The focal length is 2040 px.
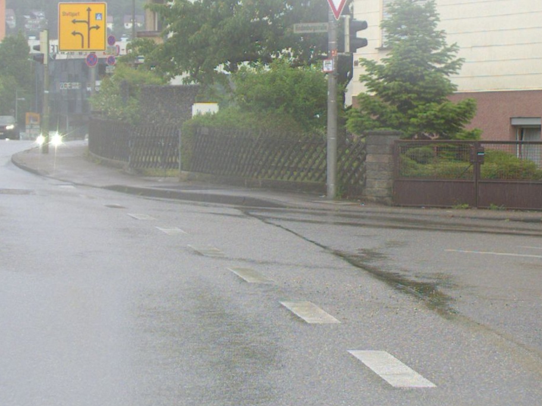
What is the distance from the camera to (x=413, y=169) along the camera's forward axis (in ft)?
102

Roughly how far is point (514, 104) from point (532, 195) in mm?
5456

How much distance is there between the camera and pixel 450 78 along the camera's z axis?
3196 centimetres

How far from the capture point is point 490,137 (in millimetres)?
31930

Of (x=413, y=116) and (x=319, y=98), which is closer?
(x=413, y=116)

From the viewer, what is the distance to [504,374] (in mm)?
11808

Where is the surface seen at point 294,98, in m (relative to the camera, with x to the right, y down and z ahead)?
(0.41, -1.85, 36.39)

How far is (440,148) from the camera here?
3168 cm

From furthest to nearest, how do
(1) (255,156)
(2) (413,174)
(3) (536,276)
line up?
(1) (255,156), (2) (413,174), (3) (536,276)

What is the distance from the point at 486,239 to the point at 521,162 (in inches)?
346

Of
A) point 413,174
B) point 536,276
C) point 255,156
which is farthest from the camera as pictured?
point 255,156

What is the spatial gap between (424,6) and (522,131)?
11.7ft

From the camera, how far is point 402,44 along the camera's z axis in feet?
106

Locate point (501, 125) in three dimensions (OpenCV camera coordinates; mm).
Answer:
(3984, -1335, 35308)

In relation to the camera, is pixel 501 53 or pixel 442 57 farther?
pixel 501 53

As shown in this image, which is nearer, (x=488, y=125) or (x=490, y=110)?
(x=490, y=110)

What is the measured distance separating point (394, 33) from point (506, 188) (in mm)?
8777

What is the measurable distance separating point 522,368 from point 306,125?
2411 cm

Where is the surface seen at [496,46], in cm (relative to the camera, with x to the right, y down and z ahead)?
(391, -270, 3540)

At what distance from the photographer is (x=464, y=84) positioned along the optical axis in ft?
106

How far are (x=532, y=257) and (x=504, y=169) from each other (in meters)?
11.4

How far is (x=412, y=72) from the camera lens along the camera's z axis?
32.1m

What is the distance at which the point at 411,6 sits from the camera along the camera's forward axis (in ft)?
107
